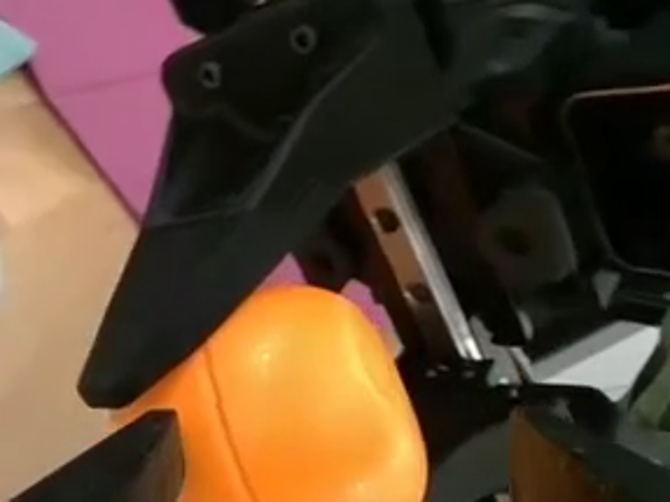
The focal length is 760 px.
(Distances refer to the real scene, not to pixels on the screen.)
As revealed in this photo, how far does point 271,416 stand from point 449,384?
81 millimetres

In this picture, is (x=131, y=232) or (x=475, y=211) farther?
(x=131, y=232)

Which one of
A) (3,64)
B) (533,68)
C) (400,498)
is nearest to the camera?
(400,498)

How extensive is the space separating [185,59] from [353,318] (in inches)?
2.63

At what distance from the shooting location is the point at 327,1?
13.5 cm

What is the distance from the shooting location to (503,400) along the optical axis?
175 mm

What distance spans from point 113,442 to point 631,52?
0.407 ft

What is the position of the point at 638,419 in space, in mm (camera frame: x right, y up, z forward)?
(216, -122, 559)

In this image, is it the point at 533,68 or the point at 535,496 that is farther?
the point at 533,68

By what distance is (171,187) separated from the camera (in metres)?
0.14

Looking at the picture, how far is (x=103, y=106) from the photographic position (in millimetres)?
402

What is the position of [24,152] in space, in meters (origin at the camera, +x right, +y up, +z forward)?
(-0.140, 0.044, 0.330)

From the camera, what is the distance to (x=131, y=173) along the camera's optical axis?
389mm

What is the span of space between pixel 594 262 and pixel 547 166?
2.5cm

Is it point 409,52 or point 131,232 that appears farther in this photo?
point 131,232

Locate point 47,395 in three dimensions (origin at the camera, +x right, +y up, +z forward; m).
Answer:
(-0.106, -0.053, 0.265)

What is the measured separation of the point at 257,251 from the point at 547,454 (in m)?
0.06

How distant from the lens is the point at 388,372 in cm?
12.5

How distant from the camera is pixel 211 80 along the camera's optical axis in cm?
15.4

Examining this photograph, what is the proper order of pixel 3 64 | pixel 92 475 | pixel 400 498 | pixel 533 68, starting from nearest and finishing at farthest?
1. pixel 92 475
2. pixel 400 498
3. pixel 533 68
4. pixel 3 64

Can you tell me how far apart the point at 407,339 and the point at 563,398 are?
3.9 cm

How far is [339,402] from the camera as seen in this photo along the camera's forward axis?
4.53 inches

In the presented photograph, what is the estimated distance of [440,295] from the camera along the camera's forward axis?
17.4cm
